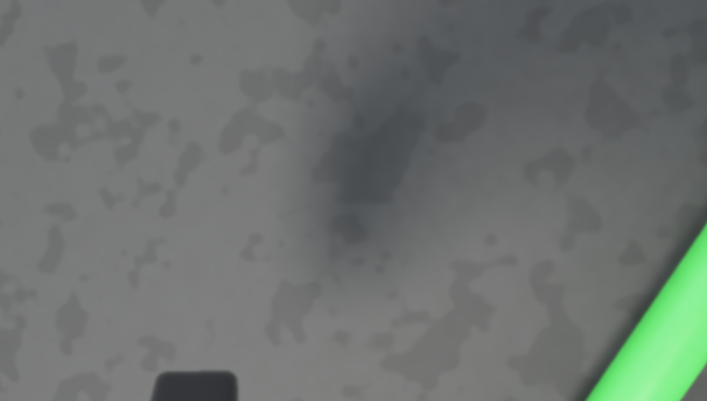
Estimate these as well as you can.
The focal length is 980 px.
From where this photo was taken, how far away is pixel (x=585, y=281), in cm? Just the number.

11.4

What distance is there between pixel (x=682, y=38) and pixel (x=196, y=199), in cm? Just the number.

6.0

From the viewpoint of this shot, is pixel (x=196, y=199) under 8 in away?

yes

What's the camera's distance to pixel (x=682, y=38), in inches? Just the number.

4.3

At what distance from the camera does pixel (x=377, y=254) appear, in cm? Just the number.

11.8

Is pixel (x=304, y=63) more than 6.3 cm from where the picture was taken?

yes

